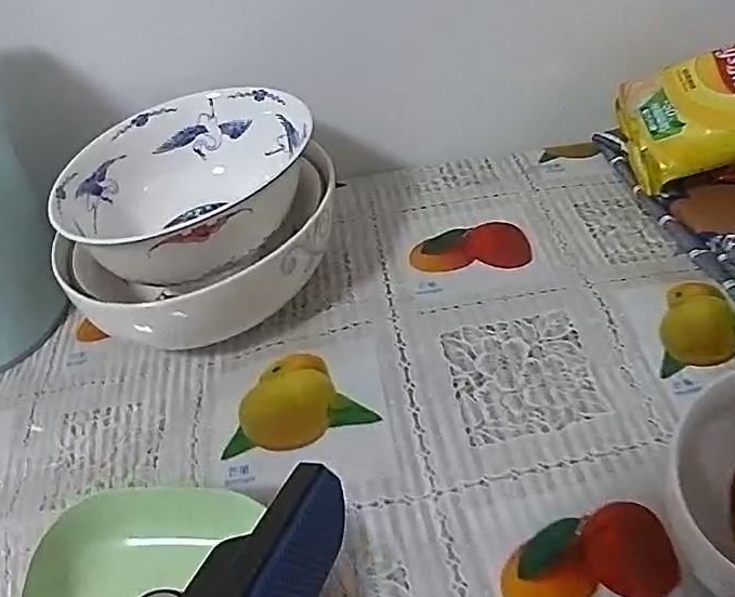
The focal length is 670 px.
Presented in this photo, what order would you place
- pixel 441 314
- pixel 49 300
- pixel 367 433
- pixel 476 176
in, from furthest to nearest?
pixel 476 176 → pixel 49 300 → pixel 441 314 → pixel 367 433

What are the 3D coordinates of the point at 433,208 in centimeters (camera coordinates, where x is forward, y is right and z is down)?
(49.0, 4.8, -6.7)

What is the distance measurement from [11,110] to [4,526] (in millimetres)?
306

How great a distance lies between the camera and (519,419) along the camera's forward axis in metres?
0.338

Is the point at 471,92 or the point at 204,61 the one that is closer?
the point at 204,61

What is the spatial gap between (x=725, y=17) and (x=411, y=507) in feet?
1.613

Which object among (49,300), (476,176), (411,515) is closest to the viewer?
(411,515)

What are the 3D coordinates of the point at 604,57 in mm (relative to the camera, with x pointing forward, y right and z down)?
(508, 191, -205)

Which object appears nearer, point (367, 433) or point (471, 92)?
point (367, 433)

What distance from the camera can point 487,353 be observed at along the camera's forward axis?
0.371 metres

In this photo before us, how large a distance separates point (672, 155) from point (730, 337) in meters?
0.143

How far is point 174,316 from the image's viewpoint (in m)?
0.354

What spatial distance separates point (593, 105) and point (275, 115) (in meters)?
0.277

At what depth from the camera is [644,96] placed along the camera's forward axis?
1.468 ft

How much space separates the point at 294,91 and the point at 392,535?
339 mm

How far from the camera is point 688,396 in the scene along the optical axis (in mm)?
328

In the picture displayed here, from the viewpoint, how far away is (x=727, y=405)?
0.264 meters

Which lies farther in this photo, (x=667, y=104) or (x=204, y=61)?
(x=204, y=61)

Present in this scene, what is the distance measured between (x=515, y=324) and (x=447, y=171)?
18.8cm

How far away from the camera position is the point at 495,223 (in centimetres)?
46.5

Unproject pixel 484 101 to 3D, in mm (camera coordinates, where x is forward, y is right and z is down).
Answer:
(522, 91, -161)

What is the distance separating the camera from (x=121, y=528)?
297 millimetres

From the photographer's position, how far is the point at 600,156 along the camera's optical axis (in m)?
0.519
